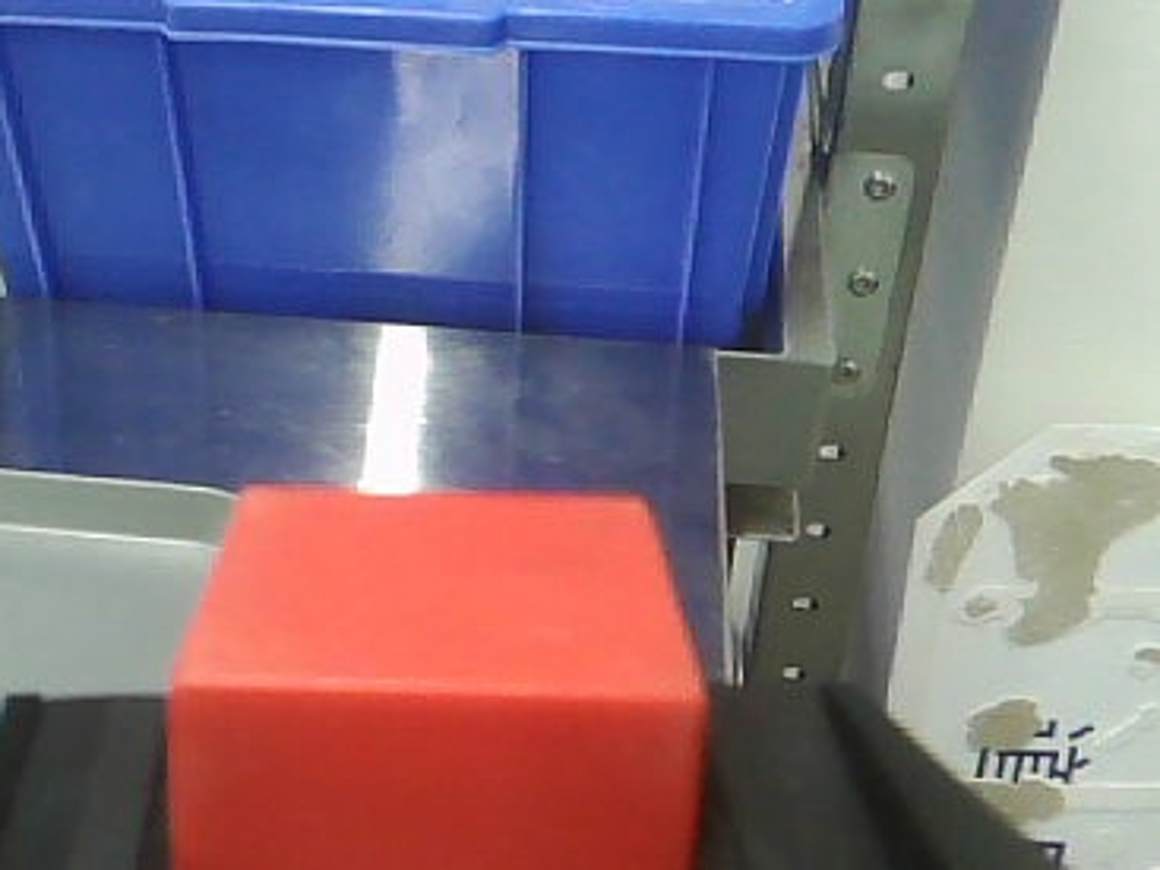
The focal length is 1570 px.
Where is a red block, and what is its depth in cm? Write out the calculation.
Pixel: (437, 722)
Edges: (171, 797), (696, 817)
Size in the image = sqrt((696 - 171)^2 + (817 - 797)^2) = 525 px
Real size ≈ 3.4 cm
Distance from the camera = focal length * real size / size in the image = 1570 * 3.4 / 525 = 10.2 cm
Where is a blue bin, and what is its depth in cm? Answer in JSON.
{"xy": [500, 99], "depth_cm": 56.0}
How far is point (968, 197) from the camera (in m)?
0.835
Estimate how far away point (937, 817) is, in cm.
9.5
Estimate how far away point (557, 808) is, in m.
0.102
